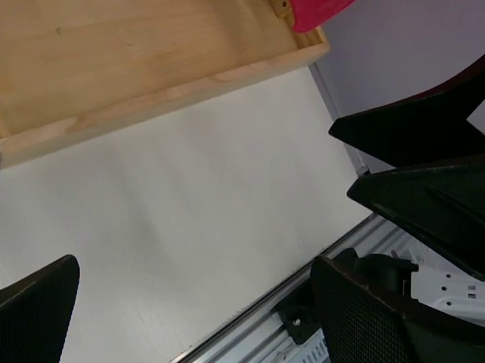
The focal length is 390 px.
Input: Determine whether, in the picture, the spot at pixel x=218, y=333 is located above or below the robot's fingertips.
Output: below
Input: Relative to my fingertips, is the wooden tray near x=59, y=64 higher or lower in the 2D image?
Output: higher
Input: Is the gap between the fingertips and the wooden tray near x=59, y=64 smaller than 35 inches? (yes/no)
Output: yes
